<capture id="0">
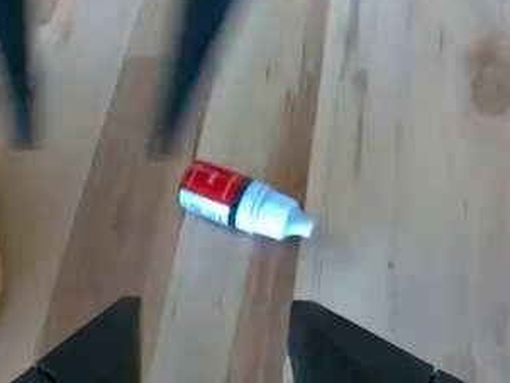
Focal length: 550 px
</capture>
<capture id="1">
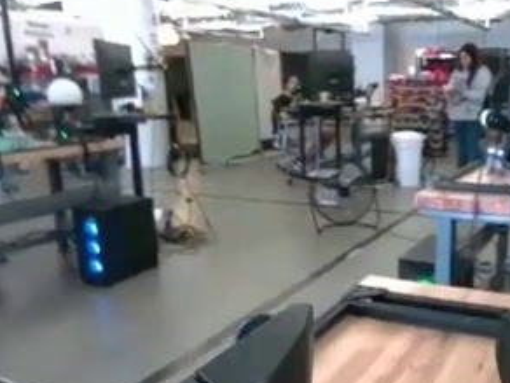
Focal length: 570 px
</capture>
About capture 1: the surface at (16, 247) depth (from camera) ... 370.3 cm
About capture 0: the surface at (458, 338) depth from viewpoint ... 18.1 cm
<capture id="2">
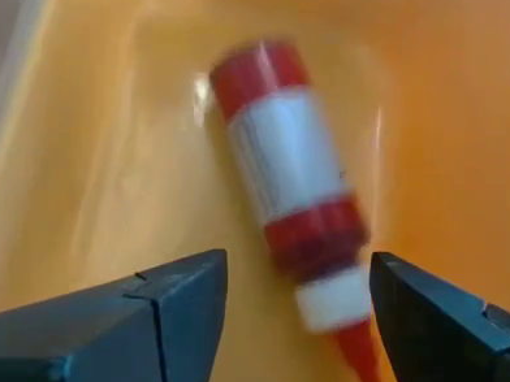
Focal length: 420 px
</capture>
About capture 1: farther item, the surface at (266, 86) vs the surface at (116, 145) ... The surface at (266, 86)
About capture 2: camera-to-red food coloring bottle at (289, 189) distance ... 13.1 cm
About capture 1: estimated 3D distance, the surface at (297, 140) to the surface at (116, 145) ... 197.6 cm
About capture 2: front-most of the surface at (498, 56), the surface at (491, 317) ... The surface at (491, 317)
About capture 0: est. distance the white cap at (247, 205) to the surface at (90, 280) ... 6.5 cm
